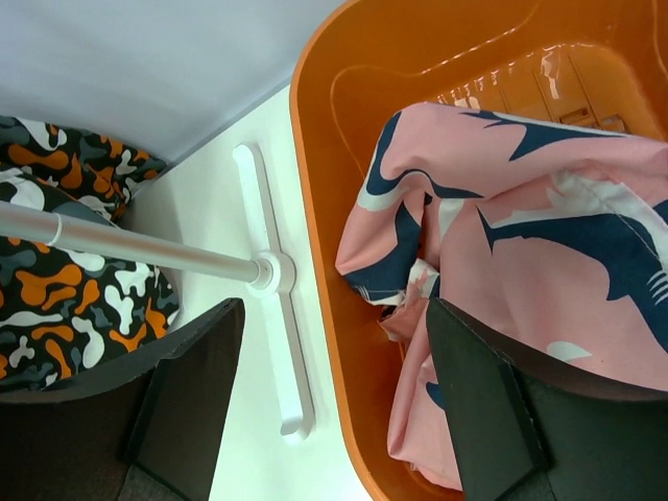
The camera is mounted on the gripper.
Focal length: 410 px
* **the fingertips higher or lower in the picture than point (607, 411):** higher
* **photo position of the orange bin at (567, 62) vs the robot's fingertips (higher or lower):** higher
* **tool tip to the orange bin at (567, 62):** 0.367 m
